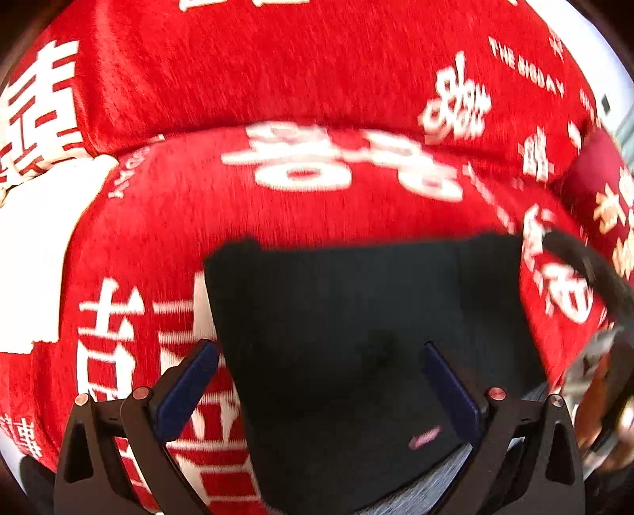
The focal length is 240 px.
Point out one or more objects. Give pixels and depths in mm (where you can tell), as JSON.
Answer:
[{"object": "red sofa seat", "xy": [167, 222], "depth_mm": 219}, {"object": "dark red cushion", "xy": [598, 186]}, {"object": "grey band", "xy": [428, 487]}, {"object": "white cloth", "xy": [36, 246]}]

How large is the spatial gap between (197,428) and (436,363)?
17.0 centimetres

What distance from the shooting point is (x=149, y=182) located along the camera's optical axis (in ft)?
0.82

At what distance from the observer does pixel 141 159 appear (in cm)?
28.1

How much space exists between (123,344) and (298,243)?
187 millimetres

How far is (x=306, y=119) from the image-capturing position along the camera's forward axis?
349mm

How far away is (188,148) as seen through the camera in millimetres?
299

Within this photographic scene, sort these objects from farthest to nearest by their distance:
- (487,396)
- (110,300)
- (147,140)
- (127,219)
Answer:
(147,140), (127,219), (110,300), (487,396)

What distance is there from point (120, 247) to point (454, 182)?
1.600ft

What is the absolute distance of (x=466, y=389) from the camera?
2.72 inches

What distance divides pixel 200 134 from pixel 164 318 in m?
0.32

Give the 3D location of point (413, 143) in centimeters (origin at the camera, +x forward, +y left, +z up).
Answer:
(40.2, -18.1, 24.5)

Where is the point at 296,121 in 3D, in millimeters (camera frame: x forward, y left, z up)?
(352, 38, 247)

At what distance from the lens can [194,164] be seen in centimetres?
27.6

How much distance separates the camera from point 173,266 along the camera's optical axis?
19.4 cm

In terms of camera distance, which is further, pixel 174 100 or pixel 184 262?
pixel 174 100

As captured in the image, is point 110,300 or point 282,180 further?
point 282,180

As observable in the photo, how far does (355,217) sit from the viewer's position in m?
0.26
